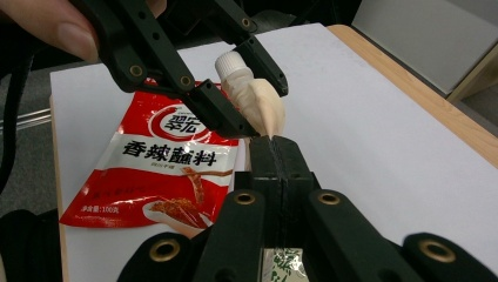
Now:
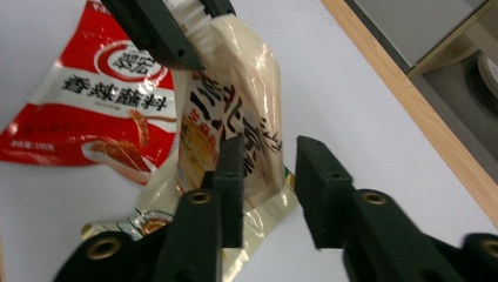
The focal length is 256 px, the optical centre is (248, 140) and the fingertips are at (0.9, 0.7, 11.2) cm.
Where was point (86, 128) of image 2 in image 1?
[146, 189]
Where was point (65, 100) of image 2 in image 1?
[126, 164]
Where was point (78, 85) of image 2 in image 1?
[136, 148]
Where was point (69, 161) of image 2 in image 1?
[132, 222]
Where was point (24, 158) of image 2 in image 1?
[93, 222]
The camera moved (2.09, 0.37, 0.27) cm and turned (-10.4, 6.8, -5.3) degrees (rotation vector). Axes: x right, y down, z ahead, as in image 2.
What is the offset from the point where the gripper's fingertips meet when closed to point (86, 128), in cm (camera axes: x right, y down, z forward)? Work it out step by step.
Match in image 1: (146, 189)
Lens distortion: small
With the camera's turn undone = (146, 189) rotated by (10.4, -6.8, 5.3) degrees = (109, 132)
Parallax in x = 109 − 86 = 23 px
Pixels from centre = 109 − 248 = -139 px
Depth = (focal length × move right − pixels from centre × move ahead) ÷ parallax = (256 × 2.09 − (-139) × 0.27) ÷ 23 = (535.04 − (-37.53)) ÷ 23 = 572.57 ÷ 23 = 24.9 cm
Right of the camera = (x − centre x) × depth ÷ focal length = (86 − 248) × 24.9 ÷ 256 = -15.8 cm
Down from the camera = (y − centre y) × depth ÷ focal length = (128 − 140) × 24.9 ÷ 256 = -1.2 cm
From the fingertips = (right, down, depth) − fingertips = (-15.8, -1.2, 24.9) − (0.9, 0.7, 11.2) = (-16.7, -1.9, 13.7) cm
If I closed now, would that point be between the fingertips? no
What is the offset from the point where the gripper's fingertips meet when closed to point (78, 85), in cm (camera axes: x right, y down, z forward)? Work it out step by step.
Match in image 1: (136, 148)
Lens distortion: small, but the shift is too small to rely on once the turn is undone
Depth ≈ 27.9 cm
Right of the camera ≈ -18.8 cm
Down from the camera ≈ -6.1 cm
From the fingertips = (right, down, depth) − fingertips = (-18.8, -6.1, 27.9) − (0.9, 0.7, 11.2) = (-19.7, -6.8, 16.7) cm
If I closed now, would that point be between the fingertips? no
